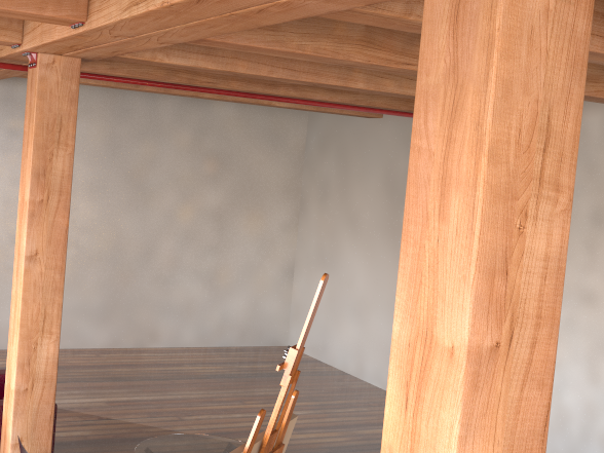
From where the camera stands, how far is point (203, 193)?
11.7 metres

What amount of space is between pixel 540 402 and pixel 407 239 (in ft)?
1.68

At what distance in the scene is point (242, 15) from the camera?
375cm

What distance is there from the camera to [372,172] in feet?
36.1

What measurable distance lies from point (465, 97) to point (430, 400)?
741 millimetres

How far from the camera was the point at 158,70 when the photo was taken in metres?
7.85

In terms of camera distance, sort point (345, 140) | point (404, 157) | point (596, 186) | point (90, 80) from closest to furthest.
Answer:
point (596, 186) < point (90, 80) < point (404, 157) < point (345, 140)

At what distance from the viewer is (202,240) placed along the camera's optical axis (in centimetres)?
1176

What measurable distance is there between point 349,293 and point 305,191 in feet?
5.68

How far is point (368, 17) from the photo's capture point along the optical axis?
383 cm

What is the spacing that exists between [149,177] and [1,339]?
266cm

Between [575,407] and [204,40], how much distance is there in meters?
5.07

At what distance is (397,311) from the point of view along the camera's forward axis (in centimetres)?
241

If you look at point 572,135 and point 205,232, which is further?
point 205,232

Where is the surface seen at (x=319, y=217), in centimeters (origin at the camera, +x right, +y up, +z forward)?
(23, 12, 1198)

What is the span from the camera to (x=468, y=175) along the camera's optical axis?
2189mm

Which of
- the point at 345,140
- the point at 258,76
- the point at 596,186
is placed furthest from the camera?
the point at 345,140

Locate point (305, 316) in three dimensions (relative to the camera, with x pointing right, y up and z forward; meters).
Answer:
(0.04, -1.20, 12.18)

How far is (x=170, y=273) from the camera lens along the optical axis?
1157 cm

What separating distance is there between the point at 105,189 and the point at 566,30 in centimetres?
931

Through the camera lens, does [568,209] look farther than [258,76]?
No

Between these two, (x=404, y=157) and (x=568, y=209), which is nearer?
(x=568, y=209)

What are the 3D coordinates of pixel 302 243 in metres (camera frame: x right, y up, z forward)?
(0.00, -0.23, 12.33)
